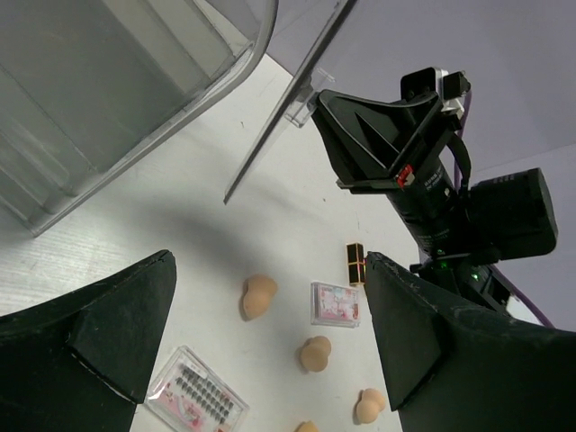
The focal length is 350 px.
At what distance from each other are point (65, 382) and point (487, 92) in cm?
79.6

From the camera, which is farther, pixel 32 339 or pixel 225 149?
pixel 225 149

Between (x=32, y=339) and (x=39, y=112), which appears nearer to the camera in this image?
(x=32, y=339)

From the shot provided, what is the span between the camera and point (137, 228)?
37.5 centimetres

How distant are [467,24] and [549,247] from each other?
42.5cm

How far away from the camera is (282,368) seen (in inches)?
18.65

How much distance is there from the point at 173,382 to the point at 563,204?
0.85 meters

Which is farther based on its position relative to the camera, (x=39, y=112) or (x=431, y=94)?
(x=431, y=94)

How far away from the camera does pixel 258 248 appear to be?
0.49 metres

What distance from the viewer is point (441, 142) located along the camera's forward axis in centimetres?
28.9

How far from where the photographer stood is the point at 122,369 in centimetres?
10.2

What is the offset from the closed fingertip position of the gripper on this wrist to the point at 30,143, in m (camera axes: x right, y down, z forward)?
(-0.148, -0.063, 0.064)

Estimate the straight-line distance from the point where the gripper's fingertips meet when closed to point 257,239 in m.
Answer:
0.35

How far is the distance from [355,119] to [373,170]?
0.04 meters

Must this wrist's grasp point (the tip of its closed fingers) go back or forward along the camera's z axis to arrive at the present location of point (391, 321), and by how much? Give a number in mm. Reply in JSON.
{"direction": "back", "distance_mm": 39}

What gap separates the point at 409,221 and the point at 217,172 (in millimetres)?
259

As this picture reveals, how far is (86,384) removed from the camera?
0.276ft

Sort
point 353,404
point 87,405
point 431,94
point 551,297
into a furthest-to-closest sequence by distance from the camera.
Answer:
point 551,297, point 353,404, point 431,94, point 87,405

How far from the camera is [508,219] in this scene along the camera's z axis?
0.29 metres

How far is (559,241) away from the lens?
2.440 ft

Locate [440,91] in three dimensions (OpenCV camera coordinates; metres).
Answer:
(0.151, -0.121, 0.332)

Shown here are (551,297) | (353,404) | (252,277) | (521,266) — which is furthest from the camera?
(521,266)

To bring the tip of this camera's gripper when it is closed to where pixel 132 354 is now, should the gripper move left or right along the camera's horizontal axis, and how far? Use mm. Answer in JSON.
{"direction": "left", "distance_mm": 41}

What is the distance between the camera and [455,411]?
0.07 meters

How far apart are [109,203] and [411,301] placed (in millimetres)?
342

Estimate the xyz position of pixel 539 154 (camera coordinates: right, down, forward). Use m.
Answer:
(0.608, -0.153, 0.822)

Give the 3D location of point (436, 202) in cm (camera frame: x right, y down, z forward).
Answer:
(13.7, -1.5, 31.0)
